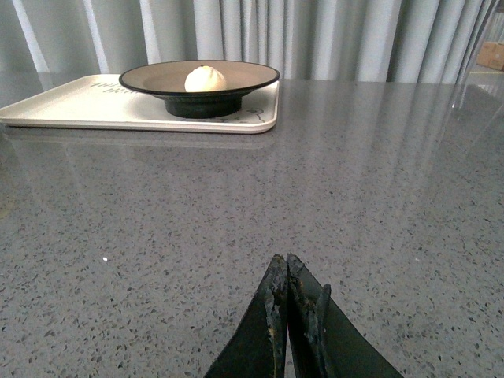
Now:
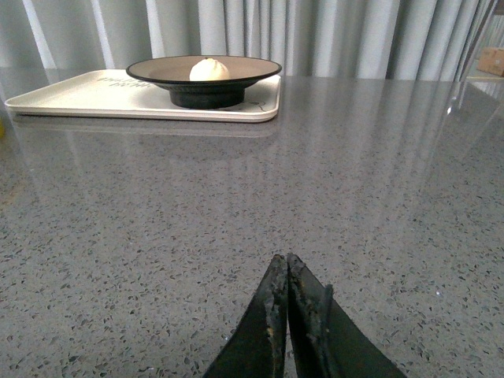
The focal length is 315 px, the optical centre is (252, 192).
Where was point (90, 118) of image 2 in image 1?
[82, 129]
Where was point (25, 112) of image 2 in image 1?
[15, 124]
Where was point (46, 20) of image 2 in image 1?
[37, 22]
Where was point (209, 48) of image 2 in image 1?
[206, 51]
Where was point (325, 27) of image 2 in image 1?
[324, 29]
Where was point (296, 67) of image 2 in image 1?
[295, 69]
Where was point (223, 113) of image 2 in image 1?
[219, 125]
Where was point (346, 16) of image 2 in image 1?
[345, 18]
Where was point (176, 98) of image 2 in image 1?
[171, 107]
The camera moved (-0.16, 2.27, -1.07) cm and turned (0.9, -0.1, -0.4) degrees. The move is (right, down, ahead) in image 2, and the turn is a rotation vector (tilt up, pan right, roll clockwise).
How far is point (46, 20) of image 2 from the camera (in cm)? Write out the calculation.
Same point in image 1: (37, 22)
Lens distortion: small
Without the rotation = (37, 22) rotated by (-0.9, 0.1, 0.4) degrees = (41, 27)
Disparity in y = 27 - 20 = 7 px, too small to triangulate
Estimated depth ≈ 68.5 cm
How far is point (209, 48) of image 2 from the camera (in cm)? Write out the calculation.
Same point in image 1: (206, 51)
Lens distortion: small
Without the rotation = (206, 51) rotated by (-0.9, 0.1, 0.4) degrees = (208, 57)
Disparity in y = 57 - 48 = 9 px, too small to triangulate
Estimated depth ≈ 67.5 cm
